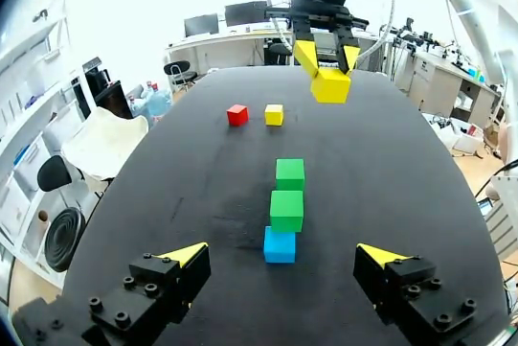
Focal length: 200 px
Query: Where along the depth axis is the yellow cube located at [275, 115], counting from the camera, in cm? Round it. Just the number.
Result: 37
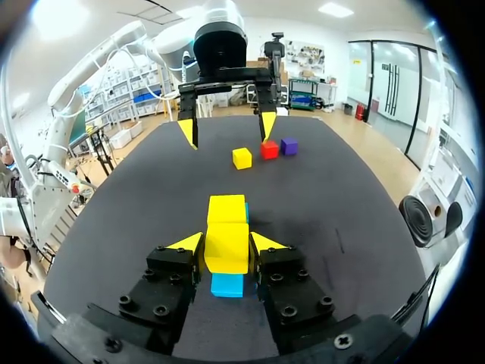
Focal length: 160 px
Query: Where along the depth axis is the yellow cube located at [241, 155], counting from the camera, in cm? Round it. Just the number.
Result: 31
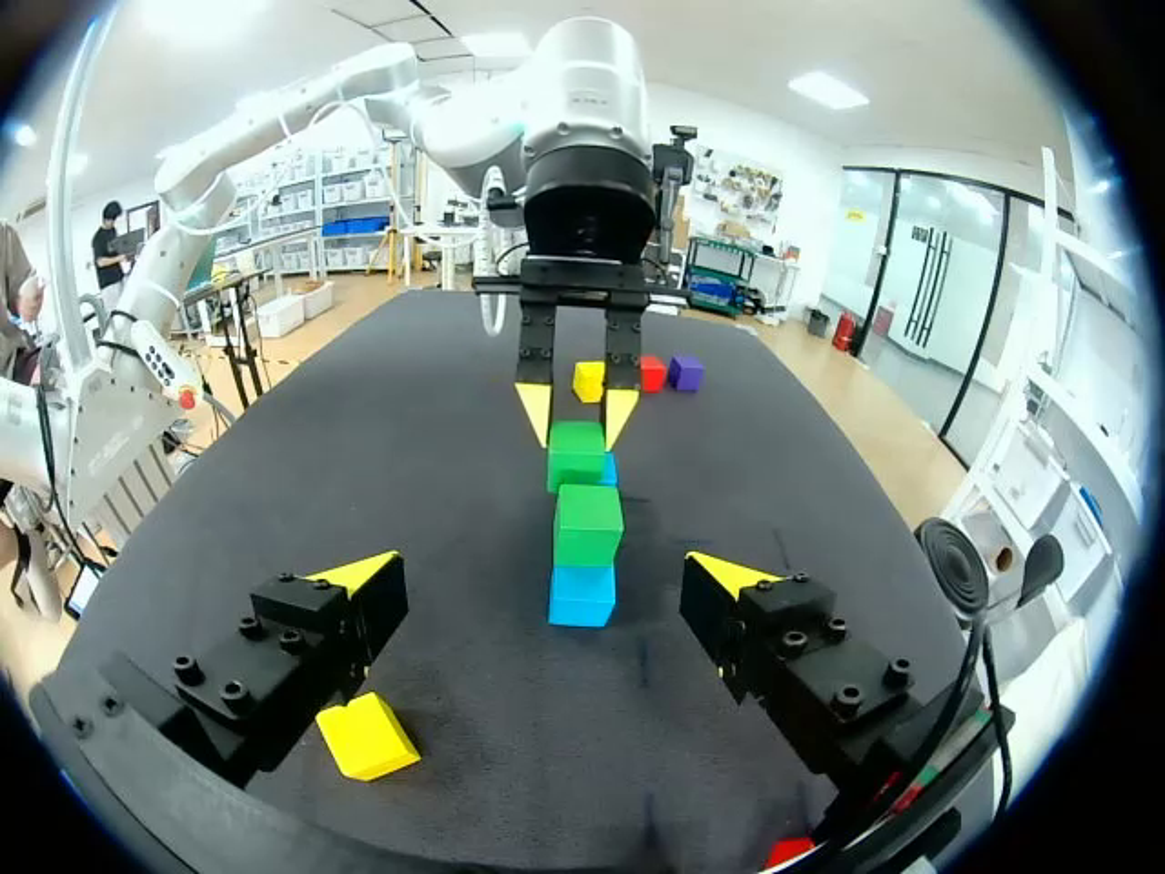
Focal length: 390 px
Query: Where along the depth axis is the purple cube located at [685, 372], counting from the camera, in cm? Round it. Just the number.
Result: 41
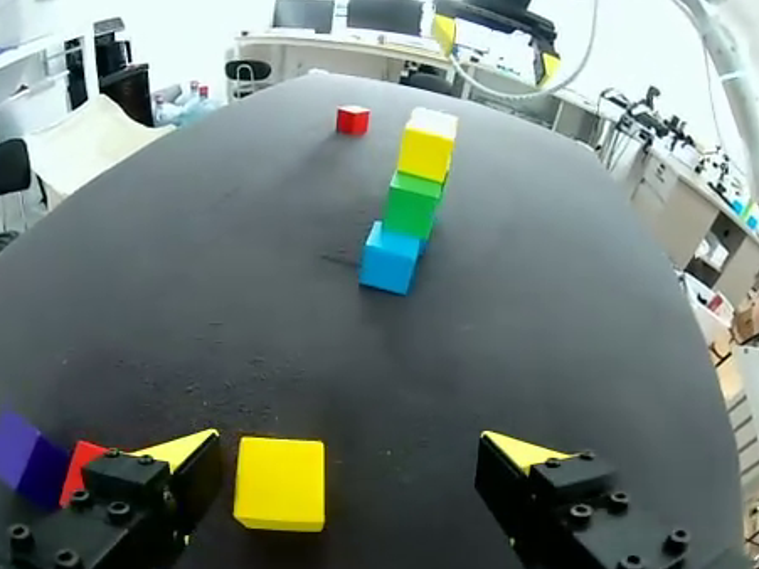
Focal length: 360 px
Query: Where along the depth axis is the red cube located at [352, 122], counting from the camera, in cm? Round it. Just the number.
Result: 40
